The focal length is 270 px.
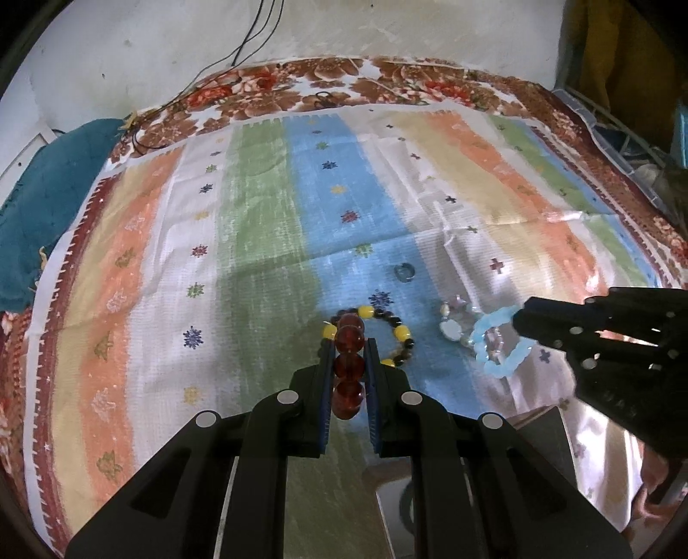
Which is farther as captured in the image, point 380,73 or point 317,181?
point 380,73

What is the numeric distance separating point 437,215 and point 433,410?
281mm

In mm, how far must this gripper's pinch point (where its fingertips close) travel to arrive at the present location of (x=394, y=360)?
101

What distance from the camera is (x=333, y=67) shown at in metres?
0.58

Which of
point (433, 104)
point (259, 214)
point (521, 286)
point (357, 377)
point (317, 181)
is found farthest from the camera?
point (433, 104)

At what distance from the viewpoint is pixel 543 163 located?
45.0cm

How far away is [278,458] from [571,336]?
5.61 inches

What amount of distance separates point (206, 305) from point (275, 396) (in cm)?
20.5

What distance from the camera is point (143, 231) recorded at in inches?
11.69

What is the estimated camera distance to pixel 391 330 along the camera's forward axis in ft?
0.77

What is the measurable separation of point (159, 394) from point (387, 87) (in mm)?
787

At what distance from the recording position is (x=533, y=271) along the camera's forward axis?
0.27m

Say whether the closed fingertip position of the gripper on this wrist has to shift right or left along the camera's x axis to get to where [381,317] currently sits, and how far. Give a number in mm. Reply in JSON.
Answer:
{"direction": "right", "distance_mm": 30}

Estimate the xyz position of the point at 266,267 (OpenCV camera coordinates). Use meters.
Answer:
(-0.087, -0.018, 0.271)

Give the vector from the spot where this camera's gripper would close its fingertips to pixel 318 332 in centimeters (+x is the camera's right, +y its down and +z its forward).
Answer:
(-2.7, 0.9, 10.4)

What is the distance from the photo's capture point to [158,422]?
0.17 metres

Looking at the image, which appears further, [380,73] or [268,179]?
[380,73]

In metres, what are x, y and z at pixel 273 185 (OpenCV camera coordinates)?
(-0.105, -0.138, 0.342)

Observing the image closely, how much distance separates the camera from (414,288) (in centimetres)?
25.7

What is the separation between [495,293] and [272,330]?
22.9 cm

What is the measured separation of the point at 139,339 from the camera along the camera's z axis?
0.21 m

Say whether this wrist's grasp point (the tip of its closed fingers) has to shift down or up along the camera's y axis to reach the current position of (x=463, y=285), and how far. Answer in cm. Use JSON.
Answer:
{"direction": "up", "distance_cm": 3.3}

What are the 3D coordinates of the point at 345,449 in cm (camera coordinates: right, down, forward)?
(-0.3, 12.8, 17.5)

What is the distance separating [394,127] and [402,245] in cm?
31.2

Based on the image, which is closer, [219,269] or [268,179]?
[219,269]

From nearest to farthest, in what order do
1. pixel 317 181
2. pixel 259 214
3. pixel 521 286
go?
pixel 521 286
pixel 259 214
pixel 317 181

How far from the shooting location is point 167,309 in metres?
0.23
